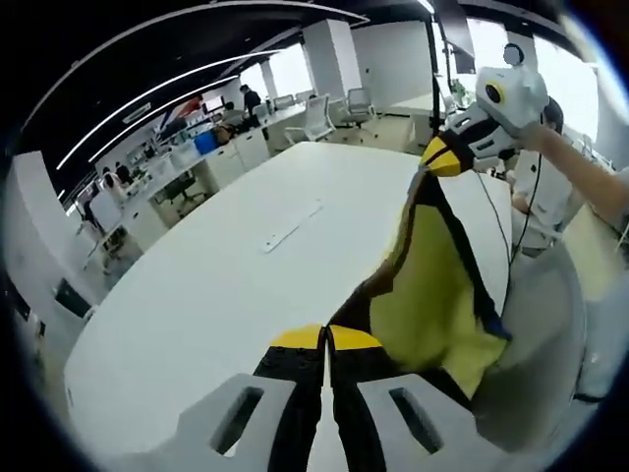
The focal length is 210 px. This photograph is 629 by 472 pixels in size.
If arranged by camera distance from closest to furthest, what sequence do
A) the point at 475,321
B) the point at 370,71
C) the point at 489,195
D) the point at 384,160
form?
the point at 475,321 < the point at 489,195 < the point at 384,160 < the point at 370,71

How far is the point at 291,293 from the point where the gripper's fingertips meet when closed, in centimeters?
33.5

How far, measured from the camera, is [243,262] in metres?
0.545

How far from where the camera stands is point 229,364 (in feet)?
1.090

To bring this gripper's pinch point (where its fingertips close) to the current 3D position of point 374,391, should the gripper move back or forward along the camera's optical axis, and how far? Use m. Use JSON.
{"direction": "back", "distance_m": 0.074}

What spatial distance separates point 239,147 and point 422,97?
8.467 ft

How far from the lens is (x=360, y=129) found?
3349 millimetres

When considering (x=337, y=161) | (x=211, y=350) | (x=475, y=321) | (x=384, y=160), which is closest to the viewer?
(x=475, y=321)

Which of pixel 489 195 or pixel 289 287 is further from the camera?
pixel 489 195

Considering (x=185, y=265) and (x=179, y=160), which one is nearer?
(x=185, y=265)

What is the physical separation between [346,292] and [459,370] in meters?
0.275

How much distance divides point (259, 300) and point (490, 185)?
0.846 m

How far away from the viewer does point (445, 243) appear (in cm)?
22.4

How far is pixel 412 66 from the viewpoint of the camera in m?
3.159

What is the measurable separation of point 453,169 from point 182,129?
20.321 ft

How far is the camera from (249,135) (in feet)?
7.044

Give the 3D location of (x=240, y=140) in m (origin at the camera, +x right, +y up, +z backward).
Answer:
(-0.986, 1.105, -2.088)

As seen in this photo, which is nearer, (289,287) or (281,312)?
(281,312)

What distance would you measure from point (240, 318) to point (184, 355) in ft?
0.619

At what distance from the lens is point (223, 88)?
19.877 feet

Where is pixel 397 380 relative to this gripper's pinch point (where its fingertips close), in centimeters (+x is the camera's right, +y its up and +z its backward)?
(2.7, 0.2, 7.0)

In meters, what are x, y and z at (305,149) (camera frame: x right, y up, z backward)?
(-0.115, 0.486, -1.110)

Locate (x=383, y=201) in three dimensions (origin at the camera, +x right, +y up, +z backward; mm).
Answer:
(180, 106, -618)

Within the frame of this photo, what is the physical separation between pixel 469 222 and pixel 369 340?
0.551 m

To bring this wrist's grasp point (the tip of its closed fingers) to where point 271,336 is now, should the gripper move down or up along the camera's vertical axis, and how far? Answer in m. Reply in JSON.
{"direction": "down", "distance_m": 0.151}

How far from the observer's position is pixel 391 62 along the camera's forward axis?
10.952 feet

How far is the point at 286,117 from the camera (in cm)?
247.3
